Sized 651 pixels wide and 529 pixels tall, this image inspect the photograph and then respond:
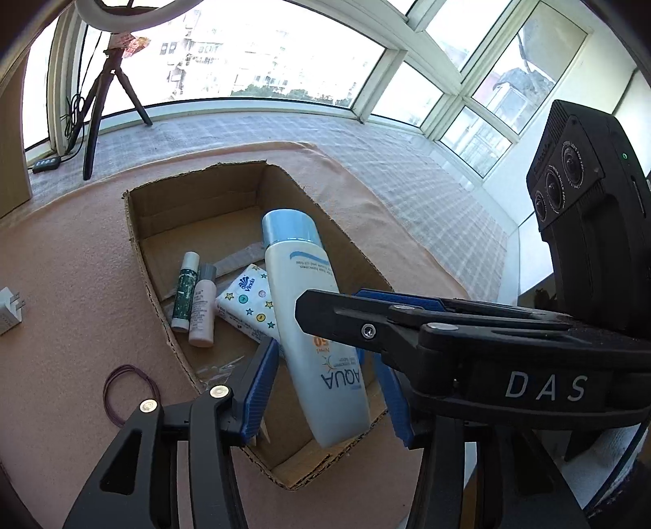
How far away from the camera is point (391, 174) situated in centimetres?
56.5

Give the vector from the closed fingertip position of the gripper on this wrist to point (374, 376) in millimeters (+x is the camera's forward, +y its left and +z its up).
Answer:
(96, -46, -60)

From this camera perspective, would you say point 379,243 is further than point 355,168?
No

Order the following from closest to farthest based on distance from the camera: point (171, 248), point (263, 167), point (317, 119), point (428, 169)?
point (171, 248) → point (263, 167) → point (317, 119) → point (428, 169)

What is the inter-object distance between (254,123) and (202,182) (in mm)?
339

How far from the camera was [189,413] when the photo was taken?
0.061 m

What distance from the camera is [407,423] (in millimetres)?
65

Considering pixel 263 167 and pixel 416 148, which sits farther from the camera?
pixel 416 148

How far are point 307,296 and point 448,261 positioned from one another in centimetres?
40.8

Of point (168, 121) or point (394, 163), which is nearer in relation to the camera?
point (168, 121)

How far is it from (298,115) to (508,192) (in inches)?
47.54

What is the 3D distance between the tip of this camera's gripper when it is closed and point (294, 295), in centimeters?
3.4

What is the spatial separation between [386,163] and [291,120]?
0.898 ft

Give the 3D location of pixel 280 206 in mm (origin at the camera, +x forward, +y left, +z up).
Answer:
(272, 53, 80)

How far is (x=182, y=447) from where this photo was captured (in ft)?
0.429

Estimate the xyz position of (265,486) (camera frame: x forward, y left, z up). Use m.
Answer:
(0.136, 0.047, -0.158)

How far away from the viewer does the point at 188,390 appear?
0.518ft

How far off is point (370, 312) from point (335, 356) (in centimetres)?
3.7

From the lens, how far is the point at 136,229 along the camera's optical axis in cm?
18.8

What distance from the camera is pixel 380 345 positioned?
2.95 inches

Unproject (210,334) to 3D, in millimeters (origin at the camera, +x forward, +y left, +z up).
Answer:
(173, 89, -43)

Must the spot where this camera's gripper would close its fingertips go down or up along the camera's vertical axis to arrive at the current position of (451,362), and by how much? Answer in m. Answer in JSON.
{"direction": "up", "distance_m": 0.017}

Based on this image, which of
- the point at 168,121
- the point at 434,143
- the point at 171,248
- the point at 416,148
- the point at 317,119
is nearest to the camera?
the point at 171,248

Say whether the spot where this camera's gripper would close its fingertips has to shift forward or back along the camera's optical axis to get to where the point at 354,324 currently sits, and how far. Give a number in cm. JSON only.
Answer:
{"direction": "back", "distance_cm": 4.7}

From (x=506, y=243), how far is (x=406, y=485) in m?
0.865

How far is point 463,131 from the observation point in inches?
45.15

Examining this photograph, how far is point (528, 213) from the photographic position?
3.389 ft
